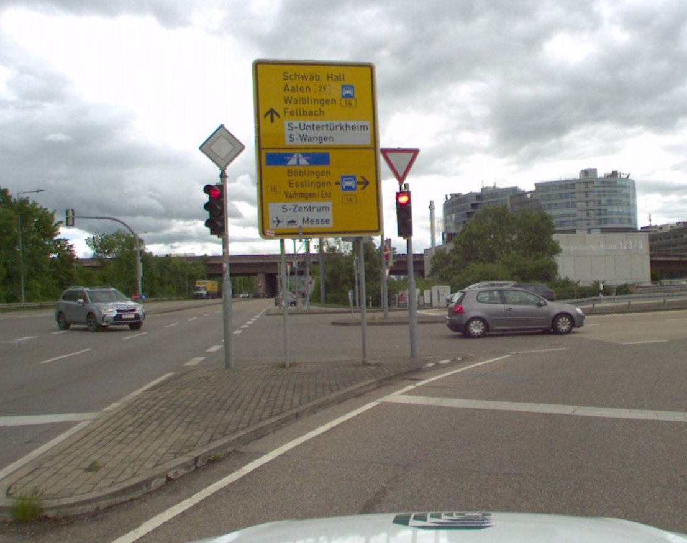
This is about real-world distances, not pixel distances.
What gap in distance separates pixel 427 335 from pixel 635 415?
12486mm

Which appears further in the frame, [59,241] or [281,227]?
[59,241]

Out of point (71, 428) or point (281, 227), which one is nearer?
point (71, 428)

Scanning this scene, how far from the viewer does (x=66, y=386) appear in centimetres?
1067

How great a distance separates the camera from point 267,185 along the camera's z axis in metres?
11.3

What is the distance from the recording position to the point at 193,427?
6.36 m

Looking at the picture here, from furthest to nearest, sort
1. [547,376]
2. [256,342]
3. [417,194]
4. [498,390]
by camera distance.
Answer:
1. [256,342]
2. [417,194]
3. [547,376]
4. [498,390]

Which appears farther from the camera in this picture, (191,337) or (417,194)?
(191,337)

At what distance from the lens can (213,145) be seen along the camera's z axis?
38.0ft

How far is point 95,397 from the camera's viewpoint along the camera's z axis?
9.34 metres

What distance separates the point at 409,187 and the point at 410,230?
819 mm

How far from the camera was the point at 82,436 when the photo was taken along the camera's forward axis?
6.29 meters

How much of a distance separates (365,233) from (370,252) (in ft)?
153

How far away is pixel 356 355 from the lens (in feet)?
46.6

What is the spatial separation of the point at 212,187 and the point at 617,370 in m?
7.79

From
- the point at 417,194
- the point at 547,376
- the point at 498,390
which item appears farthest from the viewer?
the point at 417,194

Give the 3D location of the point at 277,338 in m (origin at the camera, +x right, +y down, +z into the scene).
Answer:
(-1.98, 2.11, 19.85)

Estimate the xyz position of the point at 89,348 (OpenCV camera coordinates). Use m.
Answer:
(-6.61, 2.04, 17.30)

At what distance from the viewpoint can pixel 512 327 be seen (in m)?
16.9

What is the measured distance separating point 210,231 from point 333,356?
174 inches

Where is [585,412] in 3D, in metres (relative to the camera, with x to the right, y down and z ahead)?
(2.85, 1.63, 6.69)

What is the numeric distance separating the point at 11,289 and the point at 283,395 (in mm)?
60727

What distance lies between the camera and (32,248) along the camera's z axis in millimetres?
64554
